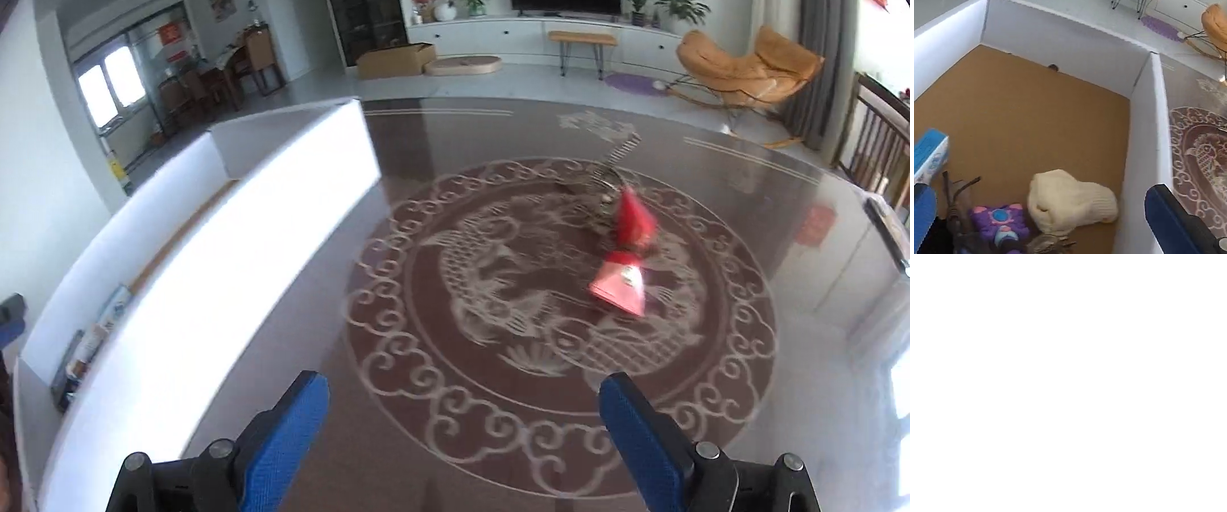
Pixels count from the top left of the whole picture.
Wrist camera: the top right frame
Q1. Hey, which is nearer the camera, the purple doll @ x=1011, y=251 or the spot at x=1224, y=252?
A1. the spot at x=1224, y=252

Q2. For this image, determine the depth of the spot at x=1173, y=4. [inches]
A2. about 101.2 in

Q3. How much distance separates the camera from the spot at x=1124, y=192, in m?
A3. about 0.329 m

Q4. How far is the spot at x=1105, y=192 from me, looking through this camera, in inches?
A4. about 11.8 in

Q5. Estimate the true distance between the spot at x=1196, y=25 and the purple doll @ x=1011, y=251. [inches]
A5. about 121.6 in

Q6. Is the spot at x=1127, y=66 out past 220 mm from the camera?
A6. yes

